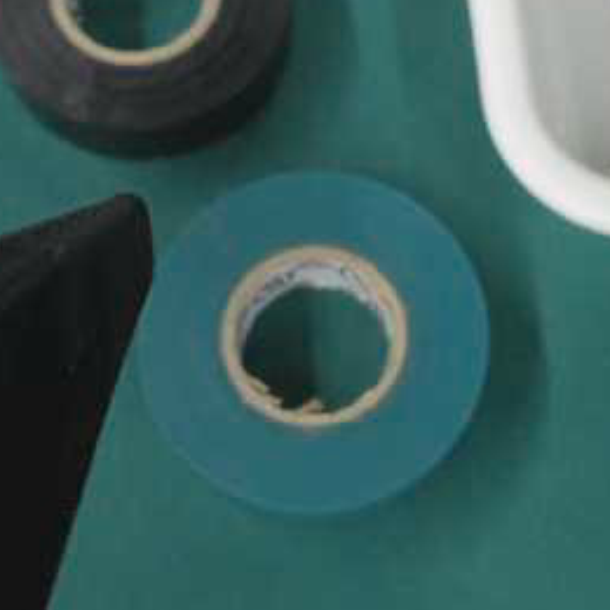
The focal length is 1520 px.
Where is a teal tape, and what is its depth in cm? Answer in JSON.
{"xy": [303, 470], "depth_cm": 29.6}
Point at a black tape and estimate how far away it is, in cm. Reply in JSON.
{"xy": [179, 102], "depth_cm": 31.9}
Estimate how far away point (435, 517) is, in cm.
30.9
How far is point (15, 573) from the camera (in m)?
0.121
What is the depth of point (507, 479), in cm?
31.3
